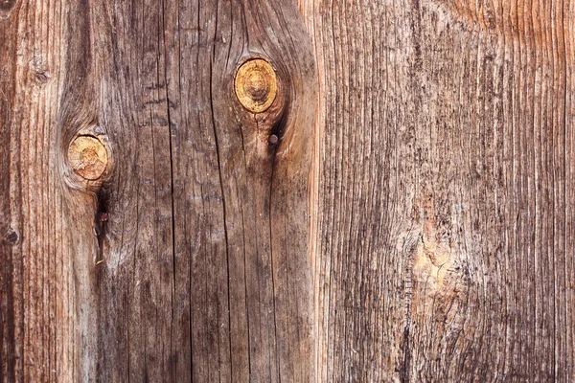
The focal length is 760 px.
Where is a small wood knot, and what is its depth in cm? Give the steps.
Location: (256, 85)
Edge pixels: (256, 58), (257, 112)
Size in the image = √((257 − 256)² + (112 − 58)²) = 54 px
Actual size ≈ 3.2 cm
Distance from the camera = focal length × actual size / size in the image = 760 × 3.2 / 54 = 45.0 cm
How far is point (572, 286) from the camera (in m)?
0.476
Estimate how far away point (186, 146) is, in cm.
46.3
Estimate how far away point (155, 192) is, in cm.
46.4
